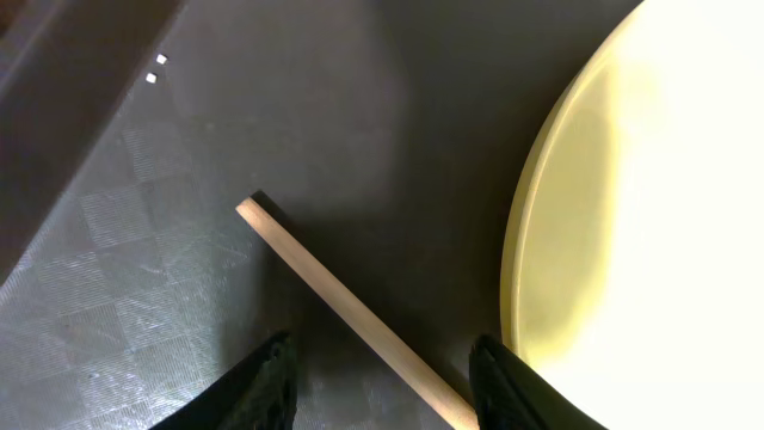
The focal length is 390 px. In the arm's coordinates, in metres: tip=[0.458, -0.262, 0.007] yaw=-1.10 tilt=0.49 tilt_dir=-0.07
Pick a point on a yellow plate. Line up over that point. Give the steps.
Yellow plate: pixel (646, 215)
Spot straight below the gripper: (372, 340)
Gap right in the image: about 0.086 m
Gap up in the image: about 0.034 m
Image right, in the arm's axes = (cos(yaw), sin(yaw)) = (cos(-1.10), sin(-1.10)) = (0.454, -0.891)
Image up, in the arm's axes = (-sin(yaw), cos(yaw)) = (0.891, 0.454)
Move = gap right * image right + gap up * image up = 0.086 * (0.454, -0.891) + 0.034 * (0.891, 0.454) = (0.069, -0.061) m
New position = tip + move = (0.458, -0.262) + (0.069, -0.061) = (0.527, -0.323) m
Distance to move = sqrt(0.069^2 + (-0.061)^2) = 0.092 m
Lined up before moving (within 0.02 m)? 0.092 >= 0.02, so no
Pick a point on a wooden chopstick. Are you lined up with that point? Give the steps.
Wooden chopstick: pixel (334, 296)
Spot straight below the gripper: (372, 340)
Gap right in the image: about -0.010 m
Gap up in the image: about 0.013 m
Image right, in the arm's axes = (cos(yaw), sin(yaw)) = (cos(-1.10), sin(-1.10)) = (0.454, -0.891)
Image up, in the arm's axes = (-sin(yaw), cos(yaw)) = (0.891, 0.454)
Move = gap right * image right + gap up * image up = -0.010 * (0.454, -0.891) + 0.013 * (0.891, 0.454) = (0.007, 0.015) m
New position = tip + move = (0.458, -0.262) + (0.007, 0.015) = (0.465, -0.247) m
Distance to move = sqrt(0.007^2 + 0.015^2) = 0.017 m
Lined up (within 0.02 m)? 0.017 < 0.02, so yes
